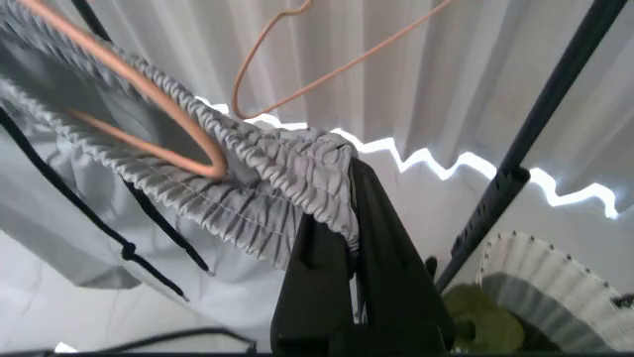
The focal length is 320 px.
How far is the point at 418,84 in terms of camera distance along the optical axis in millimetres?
1066

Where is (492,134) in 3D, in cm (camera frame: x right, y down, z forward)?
(64.7, -16.1, 114.0)

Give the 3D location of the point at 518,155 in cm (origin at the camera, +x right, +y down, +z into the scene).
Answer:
(25.9, -3.0, 39.9)

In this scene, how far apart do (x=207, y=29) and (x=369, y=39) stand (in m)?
0.637

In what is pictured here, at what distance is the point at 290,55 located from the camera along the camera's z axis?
4.083 ft

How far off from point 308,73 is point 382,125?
1.210 feet

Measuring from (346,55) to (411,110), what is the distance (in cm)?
30.7

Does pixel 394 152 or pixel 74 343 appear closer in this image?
pixel 74 343

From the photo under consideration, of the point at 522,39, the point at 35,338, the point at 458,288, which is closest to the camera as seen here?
the point at 458,288

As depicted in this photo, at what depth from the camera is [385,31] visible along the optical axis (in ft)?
3.270

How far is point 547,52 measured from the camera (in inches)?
33.72

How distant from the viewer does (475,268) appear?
67.4 cm

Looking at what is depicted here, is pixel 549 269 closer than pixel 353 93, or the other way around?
pixel 549 269

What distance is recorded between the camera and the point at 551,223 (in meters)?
1.126

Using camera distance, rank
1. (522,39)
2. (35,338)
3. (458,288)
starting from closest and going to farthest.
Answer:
(458,288) < (522,39) < (35,338)

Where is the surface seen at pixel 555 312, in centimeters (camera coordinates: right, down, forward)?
(54.1, 29.8, 70.1)

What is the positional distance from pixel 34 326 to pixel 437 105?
5.138 feet

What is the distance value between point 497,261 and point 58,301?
1.378 meters

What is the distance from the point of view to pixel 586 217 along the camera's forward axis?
1.118 m

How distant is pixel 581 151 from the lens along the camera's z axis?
1.031 metres

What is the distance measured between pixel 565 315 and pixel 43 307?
5.051ft

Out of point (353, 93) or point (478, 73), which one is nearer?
point (478, 73)

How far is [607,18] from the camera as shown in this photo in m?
0.260
